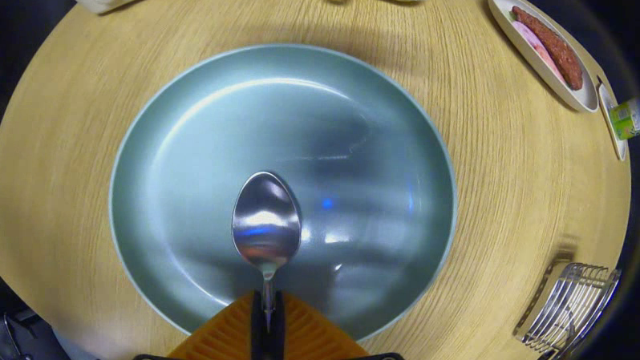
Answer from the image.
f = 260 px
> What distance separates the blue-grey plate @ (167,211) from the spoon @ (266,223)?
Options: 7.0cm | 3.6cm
7.0cm
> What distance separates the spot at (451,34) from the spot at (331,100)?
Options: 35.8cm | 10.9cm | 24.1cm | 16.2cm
16.2cm
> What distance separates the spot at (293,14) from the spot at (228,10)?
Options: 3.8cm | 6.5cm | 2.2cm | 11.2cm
6.5cm
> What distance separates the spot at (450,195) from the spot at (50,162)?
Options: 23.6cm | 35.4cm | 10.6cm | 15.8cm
35.4cm
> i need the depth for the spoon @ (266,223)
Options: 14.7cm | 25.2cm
14.7cm
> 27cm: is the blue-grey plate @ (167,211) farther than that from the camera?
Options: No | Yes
No
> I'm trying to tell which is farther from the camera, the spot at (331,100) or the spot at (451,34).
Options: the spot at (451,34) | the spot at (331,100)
the spot at (451,34)
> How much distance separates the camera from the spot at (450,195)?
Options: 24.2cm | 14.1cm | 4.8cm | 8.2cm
14.1cm
